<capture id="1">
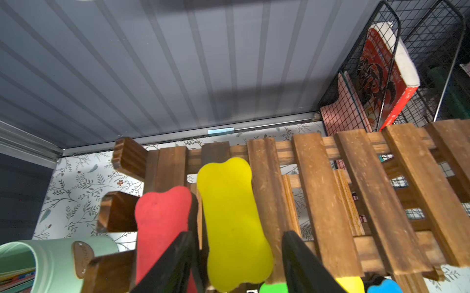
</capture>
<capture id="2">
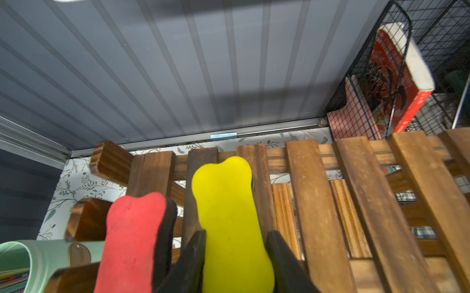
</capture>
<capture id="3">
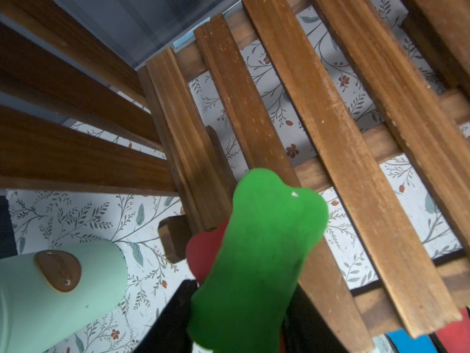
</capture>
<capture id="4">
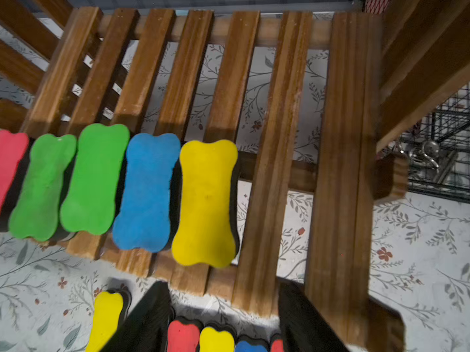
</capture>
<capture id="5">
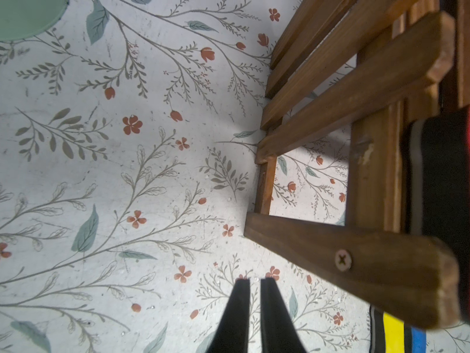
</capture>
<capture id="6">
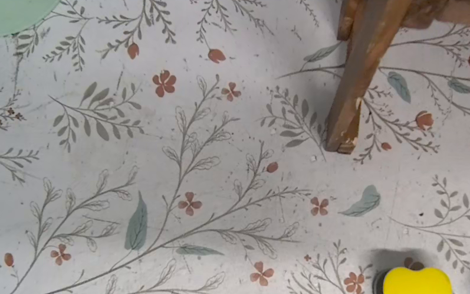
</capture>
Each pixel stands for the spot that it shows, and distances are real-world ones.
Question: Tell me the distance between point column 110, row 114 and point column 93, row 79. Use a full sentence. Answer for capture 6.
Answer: Measured point to point, point column 110, row 114 and point column 93, row 79 are 1.1 inches apart.

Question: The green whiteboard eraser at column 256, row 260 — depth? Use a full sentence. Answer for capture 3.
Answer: Judging by eye, the green whiteboard eraser at column 256, row 260 is 2.9 inches from the camera.

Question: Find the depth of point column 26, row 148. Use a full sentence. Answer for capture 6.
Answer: Relative to the camera, point column 26, row 148 sits at a depth of 10.7 inches.

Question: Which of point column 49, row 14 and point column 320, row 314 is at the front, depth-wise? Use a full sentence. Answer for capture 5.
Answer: Of point column 49, row 14 and point column 320, row 314, nearest the camera position is point column 49, row 14.

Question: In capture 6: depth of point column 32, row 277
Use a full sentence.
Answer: In camera coordinates, point column 32, row 277 has a depth of 9.7 inches.

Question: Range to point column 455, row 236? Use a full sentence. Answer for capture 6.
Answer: The distance from the camera to point column 455, row 236 is 9.4 inches.

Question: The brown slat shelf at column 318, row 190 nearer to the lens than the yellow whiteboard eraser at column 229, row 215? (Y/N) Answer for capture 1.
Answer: N

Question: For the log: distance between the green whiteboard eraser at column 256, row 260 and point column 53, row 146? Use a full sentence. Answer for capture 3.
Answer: The 3D distance between the green whiteboard eraser at column 256, row 260 and point column 53, row 146 comes to 3.2 inches.

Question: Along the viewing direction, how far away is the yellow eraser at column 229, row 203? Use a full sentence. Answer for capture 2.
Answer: Judging by eye, the yellow eraser at column 229, row 203 is 3.8 inches from the camera.

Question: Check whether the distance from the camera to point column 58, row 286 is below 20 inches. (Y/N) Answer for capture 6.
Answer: Y

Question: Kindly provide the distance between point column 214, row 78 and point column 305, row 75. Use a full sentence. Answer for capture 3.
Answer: Between point column 214, row 78 and point column 305, row 75, the distance is 2.3 inches.

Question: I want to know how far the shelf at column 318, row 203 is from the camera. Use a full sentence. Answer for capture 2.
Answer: Relative to the camera, the shelf at column 318, row 203 sits at a depth of 4.6 inches.

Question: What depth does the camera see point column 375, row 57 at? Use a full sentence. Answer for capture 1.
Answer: The scene depth at point column 375, row 57 is 11.3 inches.

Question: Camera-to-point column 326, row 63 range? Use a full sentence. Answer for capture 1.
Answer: In camera coordinates, point column 326, row 63 has a depth of 13.6 inches.

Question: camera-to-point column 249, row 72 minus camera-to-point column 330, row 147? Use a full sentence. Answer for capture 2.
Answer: The distance from the camera to point column 249, row 72 exceeds that to point column 330, row 147 by 7.5 inches.

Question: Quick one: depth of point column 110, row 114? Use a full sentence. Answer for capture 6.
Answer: The z-distance from the camera to point column 110, row 114 is 10.9 inches.

